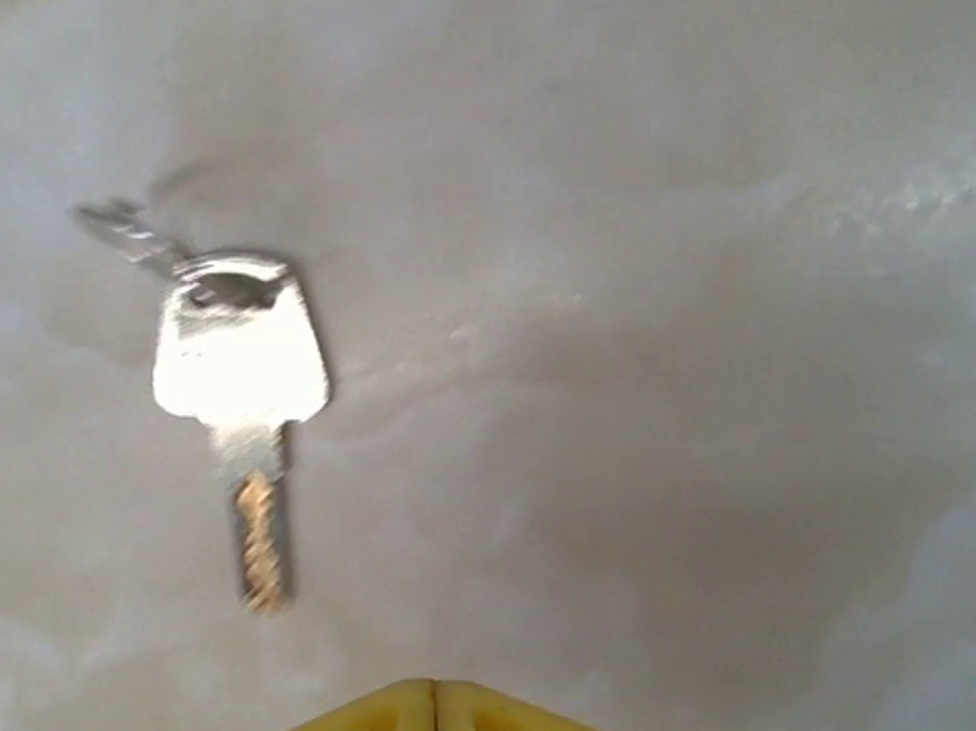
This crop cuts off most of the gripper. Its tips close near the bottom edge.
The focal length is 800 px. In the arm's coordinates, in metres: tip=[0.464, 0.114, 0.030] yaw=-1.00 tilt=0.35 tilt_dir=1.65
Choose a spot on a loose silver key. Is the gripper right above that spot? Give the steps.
Loose silver key: pixel (241, 365)
Going straight down, the gripper lands at: (476, 631)
Offset right in the image ≈ -0.033 m
Offset up in the image ≈ 0.036 m
Image right, in the arm's axes = (cos(yaw), sin(yaw)) = (cos(-1.00), sin(-1.00)) = (0.540, -0.841)
Image up, in the arm's axes = (-sin(yaw), cos(yaw)) = (0.841, 0.540)
Move = offset right × image right + offset up × image up = -0.033 × (0.540, -0.841) + 0.036 × (0.841, 0.540) = (0.012, 0.047) m
New position = tip + move = (0.464, 0.114) + (0.012, 0.047) = (0.476, 0.161) m
Distance to move = √(0.012² + 0.047²) = 0.049 m
Lined up (within 0.02 m)? 0.049 ≥ 0.02, so no
